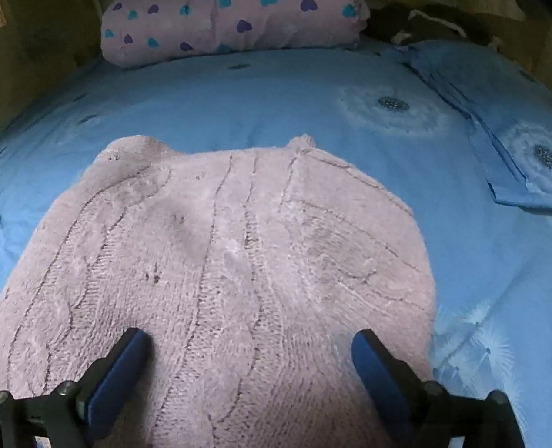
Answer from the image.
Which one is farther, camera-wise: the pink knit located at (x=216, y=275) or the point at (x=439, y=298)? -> The farther one is the point at (x=439, y=298).
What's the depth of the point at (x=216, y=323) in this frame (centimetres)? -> About 10.4 cm from the camera.
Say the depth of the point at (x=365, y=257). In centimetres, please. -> Roughly 12.8 cm from the viewpoint.
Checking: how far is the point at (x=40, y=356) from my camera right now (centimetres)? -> Roughly 7.4 cm.
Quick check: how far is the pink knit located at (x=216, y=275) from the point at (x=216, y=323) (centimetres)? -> Close to 2.5 cm.
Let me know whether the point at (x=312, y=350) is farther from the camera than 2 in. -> Yes.
